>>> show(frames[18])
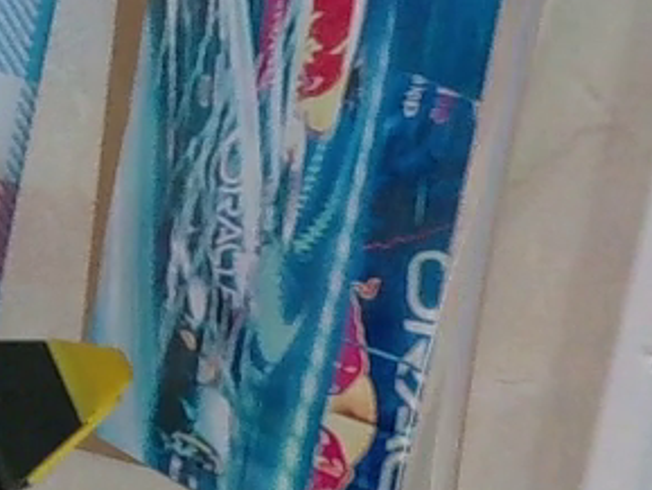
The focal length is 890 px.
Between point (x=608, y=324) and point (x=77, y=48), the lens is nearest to point (x=608, y=324).
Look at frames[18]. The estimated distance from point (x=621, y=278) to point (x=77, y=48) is 49.4 cm.
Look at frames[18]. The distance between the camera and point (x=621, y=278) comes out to 31.2 cm.
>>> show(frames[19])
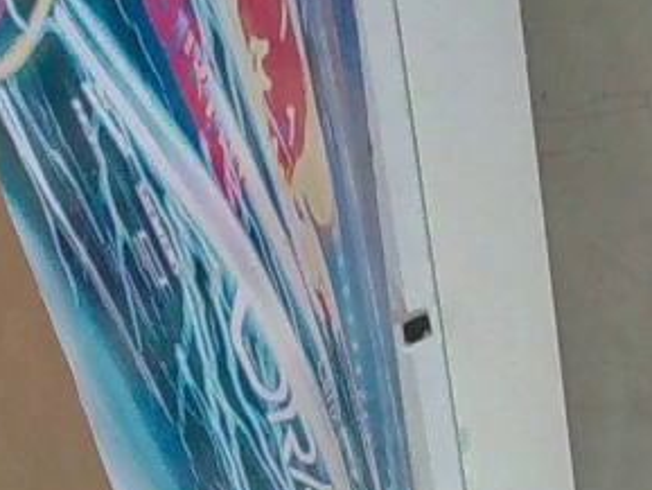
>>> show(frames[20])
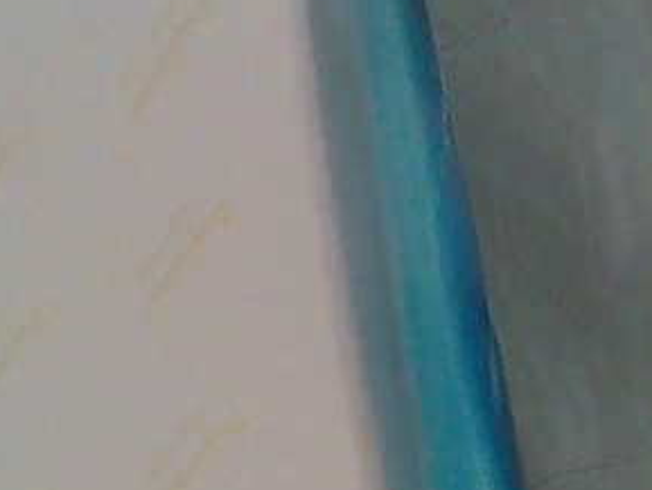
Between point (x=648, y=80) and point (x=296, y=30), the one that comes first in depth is point (x=648, y=80).
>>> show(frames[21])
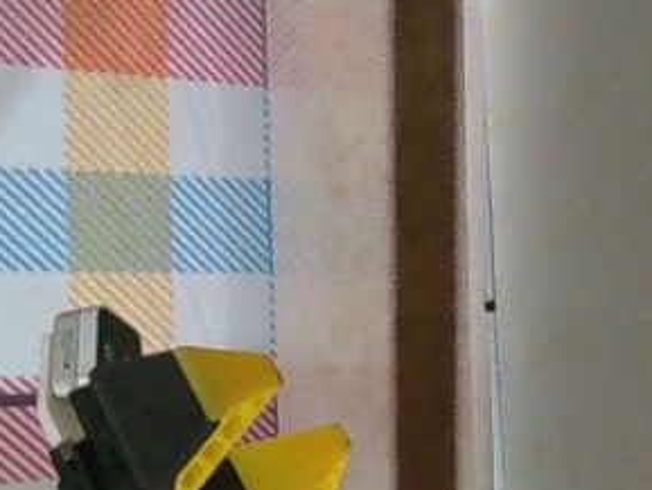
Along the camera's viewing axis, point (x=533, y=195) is 35.7 cm out.
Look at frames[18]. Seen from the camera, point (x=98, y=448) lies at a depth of 57.4 cm.
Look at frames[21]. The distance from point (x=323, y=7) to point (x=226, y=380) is 36.6 cm.
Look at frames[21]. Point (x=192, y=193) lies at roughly 81.9 cm from the camera.
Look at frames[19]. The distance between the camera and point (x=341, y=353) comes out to 19.9 cm.
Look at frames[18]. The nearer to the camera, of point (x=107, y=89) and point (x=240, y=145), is point (x=240, y=145).
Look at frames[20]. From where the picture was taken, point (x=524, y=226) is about 17.7 cm away.
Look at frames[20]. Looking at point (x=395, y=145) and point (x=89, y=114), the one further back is point (x=89, y=114).
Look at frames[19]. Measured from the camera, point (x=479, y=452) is 16.7 cm away.
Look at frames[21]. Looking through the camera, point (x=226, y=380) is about 33.6 cm away.
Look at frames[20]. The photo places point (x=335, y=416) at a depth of 18.8 cm.
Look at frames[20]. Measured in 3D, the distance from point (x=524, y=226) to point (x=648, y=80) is 3.6 cm.
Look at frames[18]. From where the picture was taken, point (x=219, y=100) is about 52.7 cm away.
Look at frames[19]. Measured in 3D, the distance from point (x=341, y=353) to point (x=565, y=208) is 6.4 cm.
